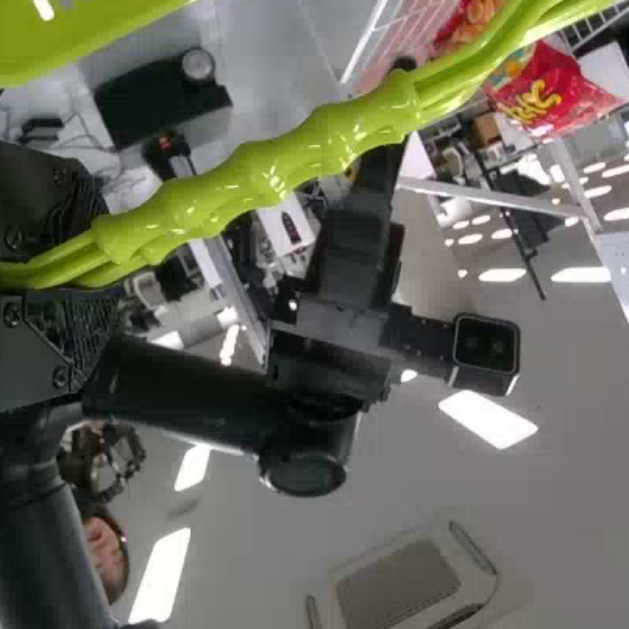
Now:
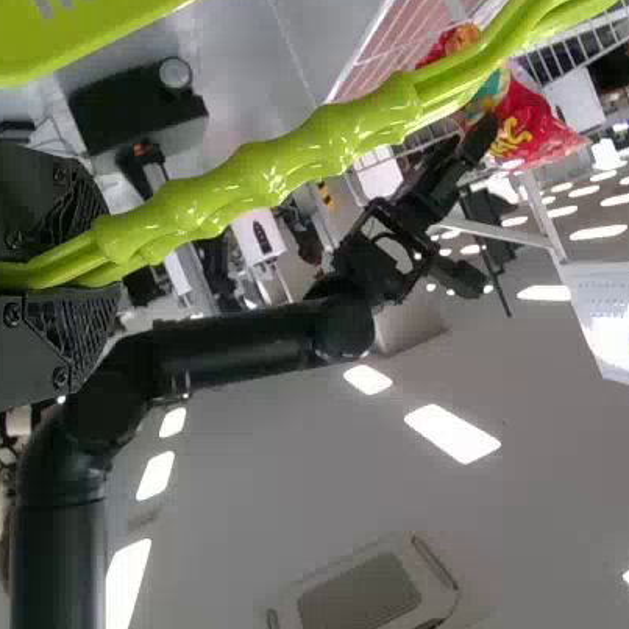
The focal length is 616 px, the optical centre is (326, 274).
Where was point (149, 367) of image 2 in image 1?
moved
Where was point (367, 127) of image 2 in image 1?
moved
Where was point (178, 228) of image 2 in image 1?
moved
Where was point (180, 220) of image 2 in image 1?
moved
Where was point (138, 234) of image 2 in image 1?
moved
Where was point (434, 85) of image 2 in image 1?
moved
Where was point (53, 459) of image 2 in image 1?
moved
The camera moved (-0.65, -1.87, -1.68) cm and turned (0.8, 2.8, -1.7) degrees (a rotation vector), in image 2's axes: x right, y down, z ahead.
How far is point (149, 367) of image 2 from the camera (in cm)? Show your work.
Same point in image 1: it moved, so can't triangulate
Estimated depth ≈ 58.1 cm
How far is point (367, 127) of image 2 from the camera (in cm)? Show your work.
Same point in image 1: it moved, so can't triangulate
Estimated depth ≈ 16.4 cm
